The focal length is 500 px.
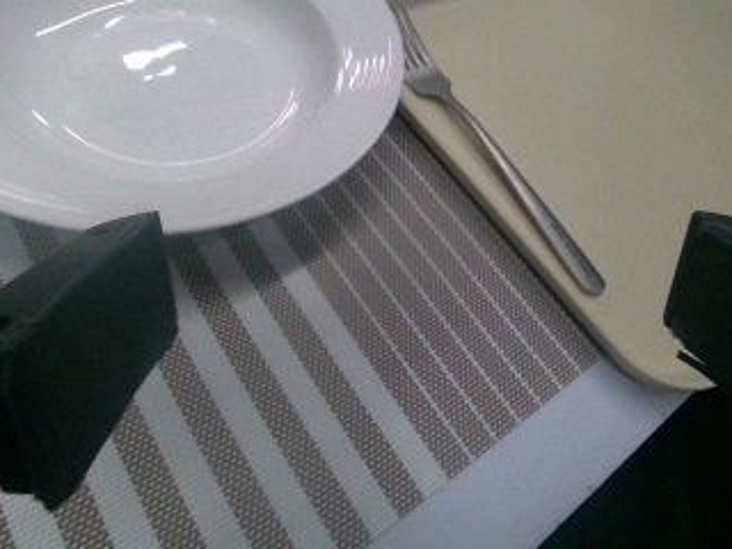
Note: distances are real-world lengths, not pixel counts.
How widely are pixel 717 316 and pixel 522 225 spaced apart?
0.165m

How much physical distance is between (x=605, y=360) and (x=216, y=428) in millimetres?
163

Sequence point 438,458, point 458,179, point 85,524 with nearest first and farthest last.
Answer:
point 85,524 < point 438,458 < point 458,179

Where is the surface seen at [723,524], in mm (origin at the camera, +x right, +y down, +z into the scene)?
(142, 100, 189)

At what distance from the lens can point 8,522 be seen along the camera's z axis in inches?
6.17

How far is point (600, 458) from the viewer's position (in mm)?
193

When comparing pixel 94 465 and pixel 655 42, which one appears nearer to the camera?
pixel 94 465

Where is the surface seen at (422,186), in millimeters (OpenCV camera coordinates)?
(28, -43, 243)

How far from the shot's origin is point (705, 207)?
0.263 m

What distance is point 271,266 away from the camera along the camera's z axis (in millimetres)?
211

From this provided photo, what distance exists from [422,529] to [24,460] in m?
0.144

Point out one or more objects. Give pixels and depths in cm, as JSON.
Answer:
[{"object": "plate", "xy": [133, 92], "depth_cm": 23.6}]

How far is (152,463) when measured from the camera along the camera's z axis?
170mm

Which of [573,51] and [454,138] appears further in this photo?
[573,51]

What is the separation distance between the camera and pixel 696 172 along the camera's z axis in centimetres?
27.4

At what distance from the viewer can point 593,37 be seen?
0.317m

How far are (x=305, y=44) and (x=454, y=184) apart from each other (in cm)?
10.5

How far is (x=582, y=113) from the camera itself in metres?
0.281
